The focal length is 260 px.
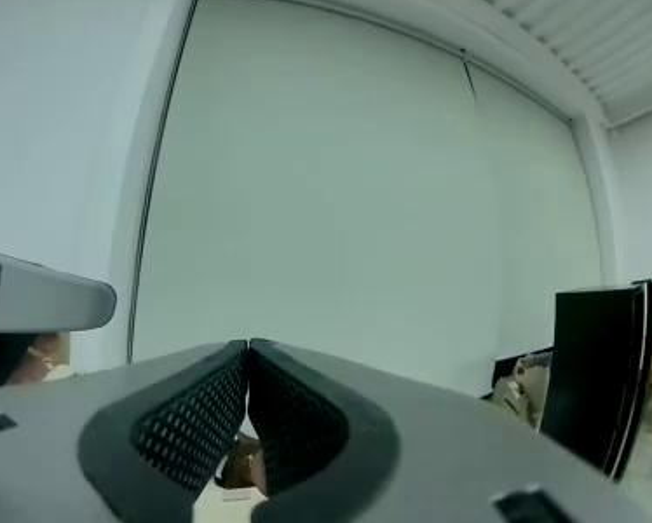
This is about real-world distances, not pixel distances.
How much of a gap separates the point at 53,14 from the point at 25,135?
2.101 feet

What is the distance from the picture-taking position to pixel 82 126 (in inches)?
20.36

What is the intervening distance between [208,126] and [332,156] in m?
0.52

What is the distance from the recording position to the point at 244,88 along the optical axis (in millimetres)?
899

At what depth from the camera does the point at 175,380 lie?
6.9 cm

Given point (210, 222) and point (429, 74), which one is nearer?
point (210, 222)

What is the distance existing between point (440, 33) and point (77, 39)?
6.826 feet

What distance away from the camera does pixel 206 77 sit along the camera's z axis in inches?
32.77

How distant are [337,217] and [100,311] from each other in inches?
38.15

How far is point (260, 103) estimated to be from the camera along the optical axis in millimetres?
924

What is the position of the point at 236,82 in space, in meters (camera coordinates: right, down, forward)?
(-0.344, -0.741, 0.884)

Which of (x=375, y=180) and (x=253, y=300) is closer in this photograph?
(x=253, y=300)

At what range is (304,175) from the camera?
98.7cm

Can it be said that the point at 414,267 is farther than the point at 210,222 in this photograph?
Yes

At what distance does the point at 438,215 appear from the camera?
4.130 feet

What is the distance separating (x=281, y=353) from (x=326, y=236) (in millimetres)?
922

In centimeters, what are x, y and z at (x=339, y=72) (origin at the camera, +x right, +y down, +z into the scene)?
(10.9, -90.0, 109.1)

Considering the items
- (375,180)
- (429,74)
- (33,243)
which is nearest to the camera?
(33,243)

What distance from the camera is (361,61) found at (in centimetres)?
115.4

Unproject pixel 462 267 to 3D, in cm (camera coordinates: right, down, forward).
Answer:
(67.6, 4.5, 131.0)

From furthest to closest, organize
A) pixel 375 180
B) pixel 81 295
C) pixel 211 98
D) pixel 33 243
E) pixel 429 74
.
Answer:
pixel 429 74, pixel 375 180, pixel 211 98, pixel 33 243, pixel 81 295

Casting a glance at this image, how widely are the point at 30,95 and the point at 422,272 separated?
1.73m

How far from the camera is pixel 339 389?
0.262 feet
